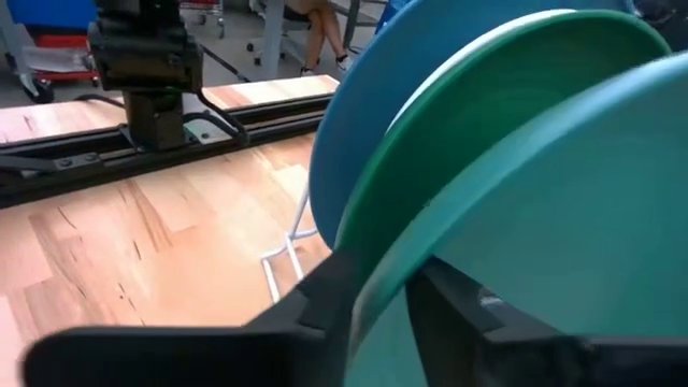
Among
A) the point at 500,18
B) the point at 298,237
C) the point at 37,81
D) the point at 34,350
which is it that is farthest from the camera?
the point at 37,81

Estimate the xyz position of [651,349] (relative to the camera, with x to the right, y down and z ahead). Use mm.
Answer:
(31, 15, 34)

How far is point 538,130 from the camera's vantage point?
8.8cm

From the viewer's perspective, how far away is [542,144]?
0.275 feet

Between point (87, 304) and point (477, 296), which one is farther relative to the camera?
point (87, 304)

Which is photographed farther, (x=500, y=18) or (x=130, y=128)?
(x=130, y=128)

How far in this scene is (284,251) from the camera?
1.091 feet

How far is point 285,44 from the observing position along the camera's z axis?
2.85 metres

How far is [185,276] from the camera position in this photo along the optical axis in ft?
0.96

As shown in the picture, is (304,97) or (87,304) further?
(304,97)

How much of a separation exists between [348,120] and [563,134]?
12.5cm

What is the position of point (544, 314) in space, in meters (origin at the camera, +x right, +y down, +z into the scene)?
(0.082, 0.049, 0.142)

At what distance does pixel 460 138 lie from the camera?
0.525ft

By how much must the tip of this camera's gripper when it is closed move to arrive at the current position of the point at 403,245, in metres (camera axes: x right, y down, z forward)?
(0.005, -0.005, -0.016)

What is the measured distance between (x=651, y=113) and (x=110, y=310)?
331 millimetres

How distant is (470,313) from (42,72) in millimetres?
2314

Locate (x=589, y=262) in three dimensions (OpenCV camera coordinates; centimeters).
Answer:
(9.9, 2.8, 14.0)

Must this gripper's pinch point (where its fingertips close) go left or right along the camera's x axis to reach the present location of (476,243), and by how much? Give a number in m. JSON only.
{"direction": "right", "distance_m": 0.032}

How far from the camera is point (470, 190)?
87 millimetres

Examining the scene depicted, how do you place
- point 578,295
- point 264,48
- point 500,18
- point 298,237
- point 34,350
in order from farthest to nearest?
point 264,48 → point 298,237 → point 500,18 → point 578,295 → point 34,350

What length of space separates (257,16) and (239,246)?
3.64 meters

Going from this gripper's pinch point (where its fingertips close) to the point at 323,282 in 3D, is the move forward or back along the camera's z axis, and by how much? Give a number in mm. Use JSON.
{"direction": "back", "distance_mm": 34}

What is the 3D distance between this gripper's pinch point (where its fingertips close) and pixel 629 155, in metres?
0.09

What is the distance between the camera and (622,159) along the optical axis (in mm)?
115

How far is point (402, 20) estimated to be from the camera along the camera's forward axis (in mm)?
177

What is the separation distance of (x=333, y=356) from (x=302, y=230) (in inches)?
11.83

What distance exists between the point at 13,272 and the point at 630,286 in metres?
0.40
